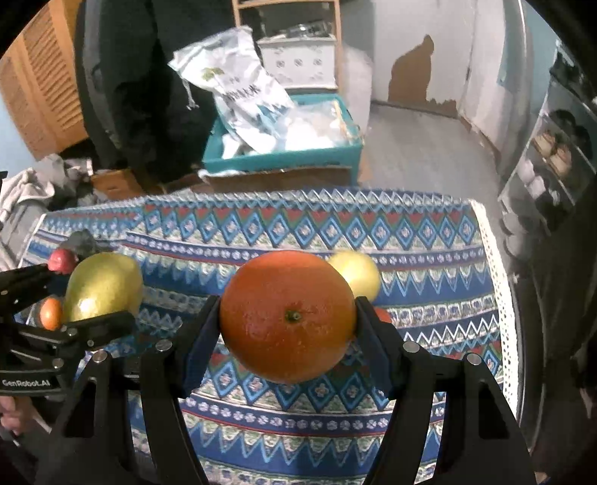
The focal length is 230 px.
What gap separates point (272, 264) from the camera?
10.1cm

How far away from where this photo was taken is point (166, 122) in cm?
53.7

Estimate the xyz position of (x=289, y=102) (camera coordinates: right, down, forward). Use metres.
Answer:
(-0.019, -0.375, 0.546)

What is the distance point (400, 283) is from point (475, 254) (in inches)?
5.05

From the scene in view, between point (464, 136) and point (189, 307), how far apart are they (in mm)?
1655

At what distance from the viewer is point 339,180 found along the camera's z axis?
520mm

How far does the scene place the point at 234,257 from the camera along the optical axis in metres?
0.31

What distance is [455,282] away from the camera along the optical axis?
0.26 meters

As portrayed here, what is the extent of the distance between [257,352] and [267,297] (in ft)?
0.07

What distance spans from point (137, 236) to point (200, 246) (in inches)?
4.55

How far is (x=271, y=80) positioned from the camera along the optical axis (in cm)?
50.6

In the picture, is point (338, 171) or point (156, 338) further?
point (338, 171)

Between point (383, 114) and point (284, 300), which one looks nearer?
point (284, 300)

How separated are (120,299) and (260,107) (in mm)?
501

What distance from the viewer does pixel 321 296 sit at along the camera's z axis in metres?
0.09

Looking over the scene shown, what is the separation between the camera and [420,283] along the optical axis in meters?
0.27

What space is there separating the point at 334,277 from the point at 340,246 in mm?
215

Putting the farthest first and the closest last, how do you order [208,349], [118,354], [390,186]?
[390,186] > [118,354] > [208,349]

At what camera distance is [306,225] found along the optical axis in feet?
1.06

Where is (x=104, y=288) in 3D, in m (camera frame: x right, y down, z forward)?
(-0.122, 0.030, 0.108)

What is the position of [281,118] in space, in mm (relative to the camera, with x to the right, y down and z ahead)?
(-35, -277, 468)

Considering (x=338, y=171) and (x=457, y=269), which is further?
(x=338, y=171)

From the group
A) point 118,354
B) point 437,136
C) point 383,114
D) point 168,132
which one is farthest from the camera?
point 383,114
